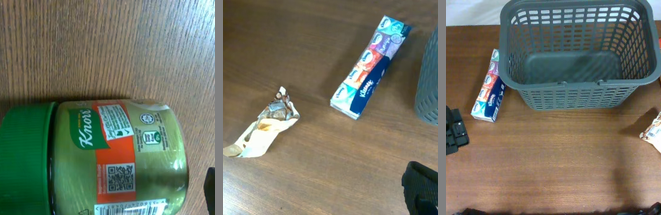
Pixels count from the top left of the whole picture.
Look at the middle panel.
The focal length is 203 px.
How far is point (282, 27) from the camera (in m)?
0.610
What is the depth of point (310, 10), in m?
0.617
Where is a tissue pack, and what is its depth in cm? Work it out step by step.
Pixel: (370, 66)
Opposite edges: (359, 59), (383, 74)
Span in the image = sqrt((383 - 359)^2 + (74 - 59)^2) = 28 px
Actual span: about 6.4 cm
Depth = focal length * actual span / span in the image = 203 * 6.4 / 28 = 46.4 cm
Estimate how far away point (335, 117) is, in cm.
50.2
